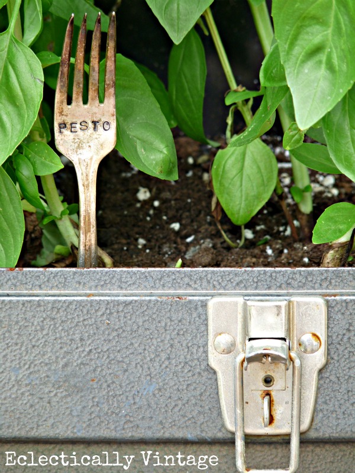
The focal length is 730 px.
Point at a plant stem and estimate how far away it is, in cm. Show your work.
Pixel: (226, 65)
Edges: (206, 10), (248, 124)
Apparent size = √((248 − 206)² + (124 − 10)²) = 121 px
True size ≈ 6.3 cm
Depth = focal length × true size / apparent size = 730 × 6.3 / 121 = 38.0 cm
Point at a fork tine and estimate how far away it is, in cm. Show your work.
Pixel: (65, 65)
Edges: (60, 103), (72, 15)
Apparent size = √((72 − 60)² + (103 − 15)²) = 89 px
True size ≈ 3.8 cm
Depth = focal length × true size / apparent size = 730 × 3.8 / 89 = 31.2 cm
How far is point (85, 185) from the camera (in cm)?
30.8
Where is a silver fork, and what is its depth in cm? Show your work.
Pixel: (86, 126)
Edges: (84, 16), (84, 266)
Apparent size = 266 − 16 = 250 px
True size ≈ 10.5 cm
Depth = focal length × true size / apparent size = 730 × 10.5 / 250 = 30.7 cm
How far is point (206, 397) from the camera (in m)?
0.29
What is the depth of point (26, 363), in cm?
28.8
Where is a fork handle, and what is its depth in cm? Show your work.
Pixel: (87, 213)
Edges: (87, 159), (87, 267)
Apparent size = 267 − 159 = 108 px
True size ≈ 4.5 cm
Depth = focal length × true size / apparent size = 730 × 4.5 / 108 = 30.4 cm
